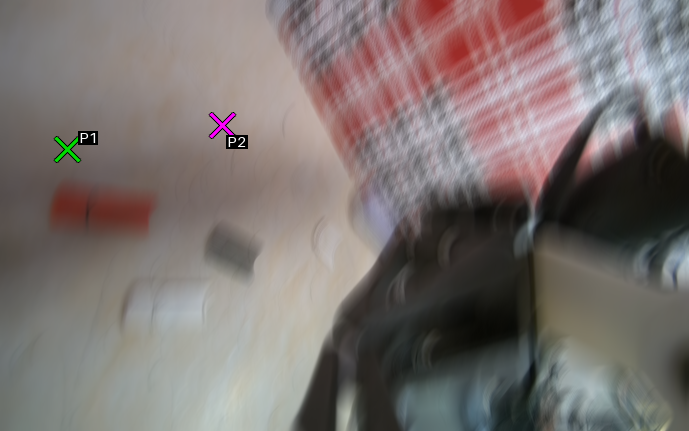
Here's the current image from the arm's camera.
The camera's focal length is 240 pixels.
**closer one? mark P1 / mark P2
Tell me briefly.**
Going with mark P1.

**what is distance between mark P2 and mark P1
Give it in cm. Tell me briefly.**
~15.9 cm

